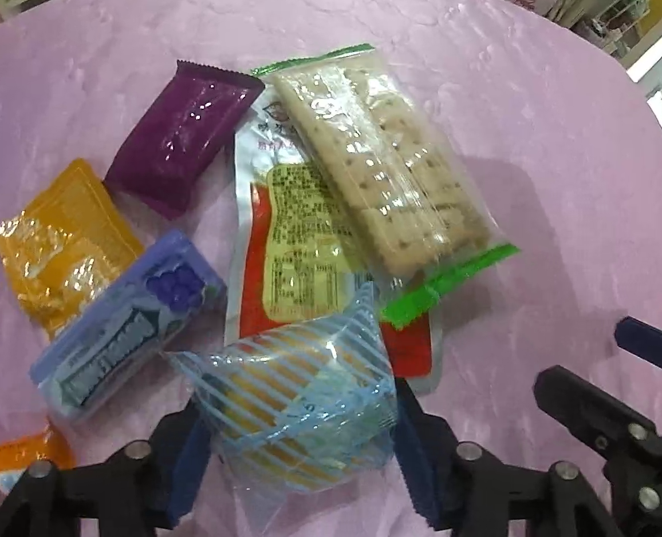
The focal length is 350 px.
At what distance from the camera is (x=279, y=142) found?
0.461 ft

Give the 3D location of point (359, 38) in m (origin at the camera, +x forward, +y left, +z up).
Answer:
(0.175, -0.019, 0.136)

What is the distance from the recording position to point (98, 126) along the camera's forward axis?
0.442 ft

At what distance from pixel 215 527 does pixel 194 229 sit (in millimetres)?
121

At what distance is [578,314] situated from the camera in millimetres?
145

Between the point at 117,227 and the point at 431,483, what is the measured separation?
0.145 m

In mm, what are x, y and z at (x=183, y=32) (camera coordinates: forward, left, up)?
(155, 80, 137)

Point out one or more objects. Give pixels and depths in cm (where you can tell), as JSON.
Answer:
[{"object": "blue-striped clear packet", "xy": [296, 399]}, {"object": "pink quilted cover", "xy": [497, 79], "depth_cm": 19.1}, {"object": "red-and-silver pouch", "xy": [291, 233]}]

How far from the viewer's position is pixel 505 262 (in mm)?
144

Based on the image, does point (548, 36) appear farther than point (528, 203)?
Yes

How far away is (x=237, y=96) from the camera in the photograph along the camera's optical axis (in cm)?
14.0

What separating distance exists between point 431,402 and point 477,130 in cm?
13.8

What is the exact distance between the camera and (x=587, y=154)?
192 millimetres

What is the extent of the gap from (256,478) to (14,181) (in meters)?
0.176

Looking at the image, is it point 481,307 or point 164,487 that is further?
point 481,307

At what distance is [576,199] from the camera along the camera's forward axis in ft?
0.561

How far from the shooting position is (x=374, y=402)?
0.096m

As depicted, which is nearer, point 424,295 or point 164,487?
point 164,487
